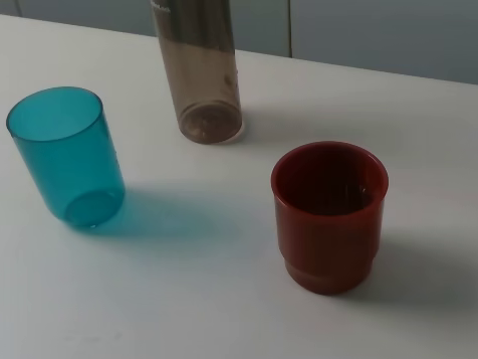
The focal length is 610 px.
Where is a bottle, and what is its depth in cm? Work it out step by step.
Location: (199, 71)
Endpoints: (166, 74), (235, 66)
Size in the image = sqrt((235 - 166)**2 + (74 - 66)**2) = 69 px
Physical size ~ 6.1 cm
Distance = focal length * physical size / size in the image = 610 * 6.1 / 69 = 53.9 cm
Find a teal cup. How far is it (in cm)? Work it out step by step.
Location: (67, 155)
Endpoints: (42, 91), (107, 220)
Size in the image = sqrt((107 - 42)**2 + (220 - 91)**2) = 144 px
Physical size ~ 11.1 cm
Distance = focal length * physical size / size in the image = 610 * 11.1 / 144 = 47.0 cm
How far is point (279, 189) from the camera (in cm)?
41.4
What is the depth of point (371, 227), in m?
0.416
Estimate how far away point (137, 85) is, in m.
0.636
